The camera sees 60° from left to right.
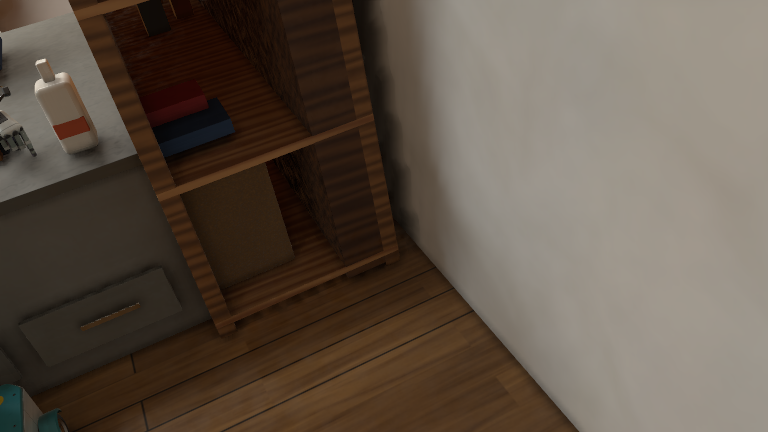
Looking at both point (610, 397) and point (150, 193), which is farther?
point (150, 193)

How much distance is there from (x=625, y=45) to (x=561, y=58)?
181mm

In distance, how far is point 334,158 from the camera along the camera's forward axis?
7.006ft

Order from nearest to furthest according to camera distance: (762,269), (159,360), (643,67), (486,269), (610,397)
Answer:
(762,269) → (643,67) → (610,397) → (486,269) → (159,360)

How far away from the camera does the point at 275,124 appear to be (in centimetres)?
215.1

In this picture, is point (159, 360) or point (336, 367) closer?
point (336, 367)

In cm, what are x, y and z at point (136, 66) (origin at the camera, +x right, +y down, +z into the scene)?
(-100.3, -60.6, 271.3)

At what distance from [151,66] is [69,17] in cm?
68.9

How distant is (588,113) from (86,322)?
1695 mm

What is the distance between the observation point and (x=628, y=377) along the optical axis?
147.2 cm

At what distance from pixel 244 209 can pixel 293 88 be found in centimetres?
47.3

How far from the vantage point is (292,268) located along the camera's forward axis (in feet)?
7.975

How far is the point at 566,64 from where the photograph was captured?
4.058ft

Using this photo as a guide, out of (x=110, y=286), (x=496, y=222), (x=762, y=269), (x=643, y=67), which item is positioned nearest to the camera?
(x=762, y=269)

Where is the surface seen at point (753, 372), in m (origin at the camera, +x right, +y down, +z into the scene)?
(0.604, 0.256, 1.095)

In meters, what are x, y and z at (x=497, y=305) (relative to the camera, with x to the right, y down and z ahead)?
(0.343, 0.271, 2.025)

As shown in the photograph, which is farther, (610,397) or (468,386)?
(468,386)

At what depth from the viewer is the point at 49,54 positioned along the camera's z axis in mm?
2713

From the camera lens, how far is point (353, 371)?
211.6cm

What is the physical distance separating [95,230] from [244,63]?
2.927ft

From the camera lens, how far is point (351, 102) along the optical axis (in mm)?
2058

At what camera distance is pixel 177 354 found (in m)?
2.291

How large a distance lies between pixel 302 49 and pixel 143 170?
0.603 meters
